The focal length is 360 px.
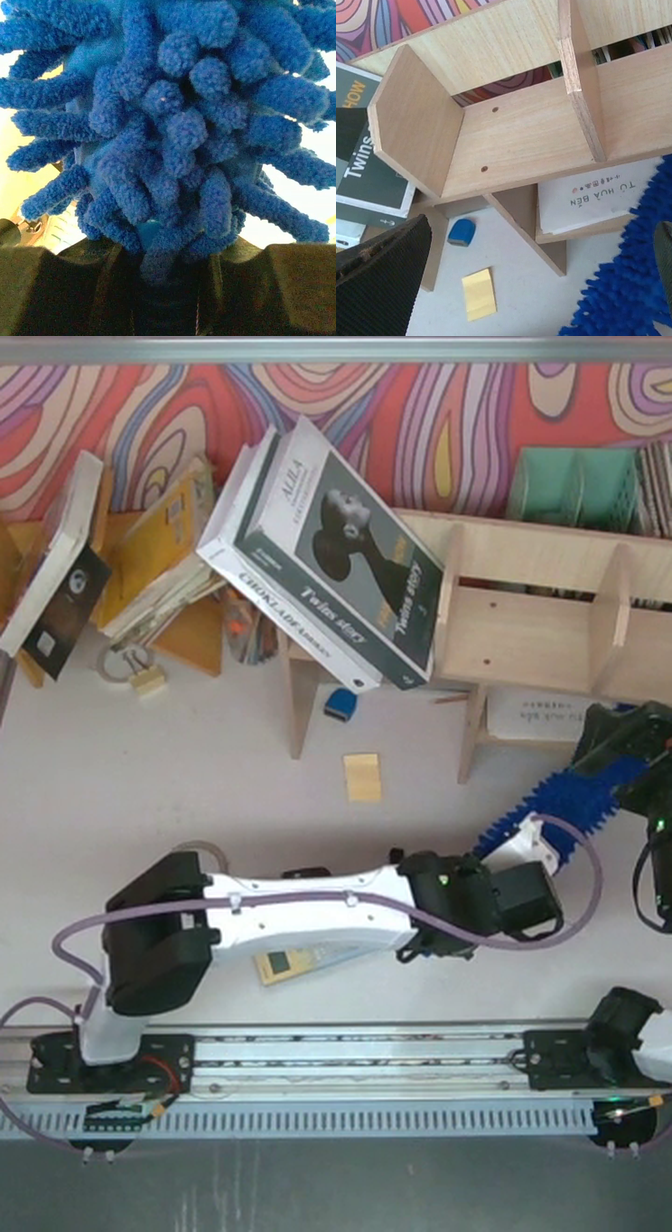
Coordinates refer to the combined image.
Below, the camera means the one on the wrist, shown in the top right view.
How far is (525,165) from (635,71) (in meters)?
0.158

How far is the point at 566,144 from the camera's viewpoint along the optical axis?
0.362 metres

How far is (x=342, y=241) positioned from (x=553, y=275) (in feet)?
1.016

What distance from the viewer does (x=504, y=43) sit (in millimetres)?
398

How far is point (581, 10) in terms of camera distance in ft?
1.171

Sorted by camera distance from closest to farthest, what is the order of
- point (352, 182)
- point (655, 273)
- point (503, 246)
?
point (655, 273), point (352, 182), point (503, 246)

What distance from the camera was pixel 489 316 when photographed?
56.5cm

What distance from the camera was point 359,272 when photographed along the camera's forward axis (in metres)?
0.097

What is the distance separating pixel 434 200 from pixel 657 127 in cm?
24.8

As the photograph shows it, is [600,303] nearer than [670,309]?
No

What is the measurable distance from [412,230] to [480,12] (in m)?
0.300

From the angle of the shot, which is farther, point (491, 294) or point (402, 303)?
point (491, 294)

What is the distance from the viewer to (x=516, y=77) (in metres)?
0.697

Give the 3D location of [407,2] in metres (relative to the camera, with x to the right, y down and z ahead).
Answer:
(-0.169, -0.292, 0.667)

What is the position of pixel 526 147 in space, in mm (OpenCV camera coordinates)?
(25, -22, 388)

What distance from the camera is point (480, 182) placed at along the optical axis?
389mm

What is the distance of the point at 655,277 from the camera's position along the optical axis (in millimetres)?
315

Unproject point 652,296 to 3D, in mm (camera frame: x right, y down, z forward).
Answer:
(135, 117, 307)

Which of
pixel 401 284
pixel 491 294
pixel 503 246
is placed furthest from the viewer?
pixel 503 246

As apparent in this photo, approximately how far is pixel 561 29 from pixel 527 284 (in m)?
0.410

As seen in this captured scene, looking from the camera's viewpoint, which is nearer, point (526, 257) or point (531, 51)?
point (531, 51)

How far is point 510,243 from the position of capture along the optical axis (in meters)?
0.634

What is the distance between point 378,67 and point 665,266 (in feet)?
1.332
